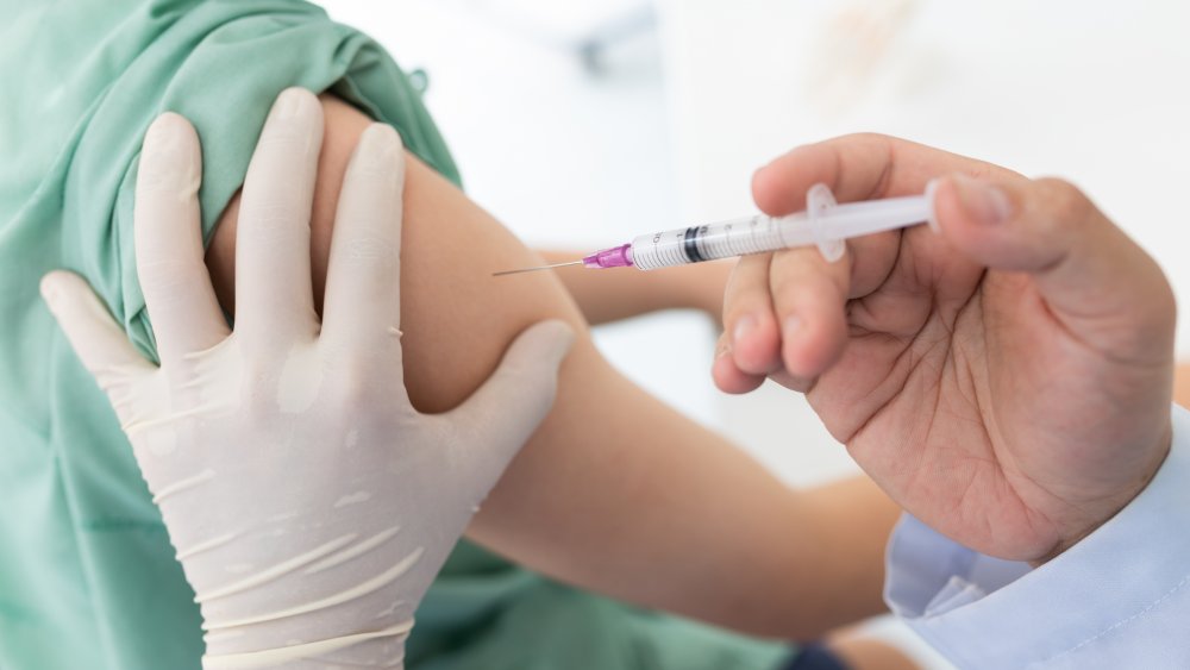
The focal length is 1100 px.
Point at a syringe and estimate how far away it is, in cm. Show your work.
Position in the image: (763, 233)
Edge pixels: (495, 273), (927, 208)
Size in pixels = sqrt((927 - 495)**2 + (273 - 208)**2) = 437 px
Real size ~ 10.9 cm
Distance from the camera = focal length * real size / size in pixels = 1100 * 10.9 / 437 = 27.4 cm
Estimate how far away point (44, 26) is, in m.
0.355
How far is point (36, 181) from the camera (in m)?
0.349
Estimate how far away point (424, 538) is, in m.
0.345
